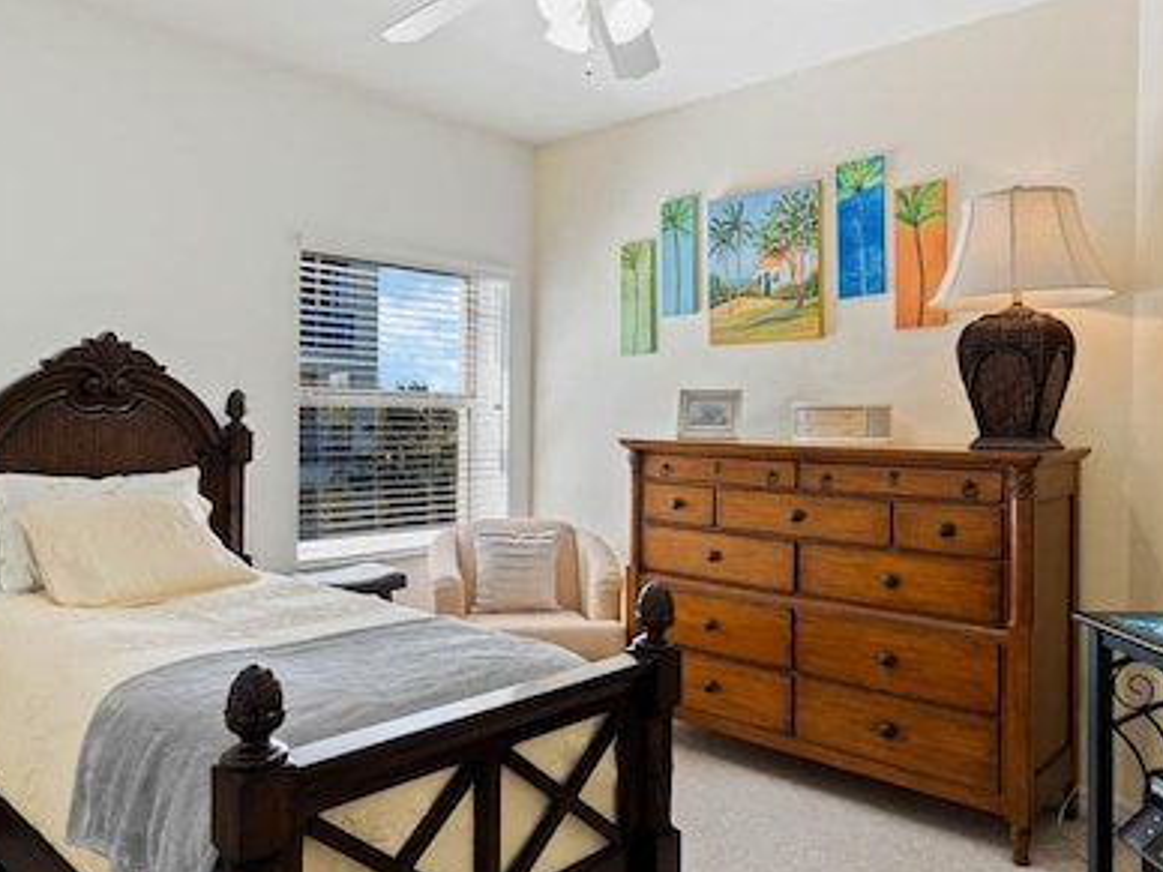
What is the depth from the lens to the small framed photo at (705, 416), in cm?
397.7
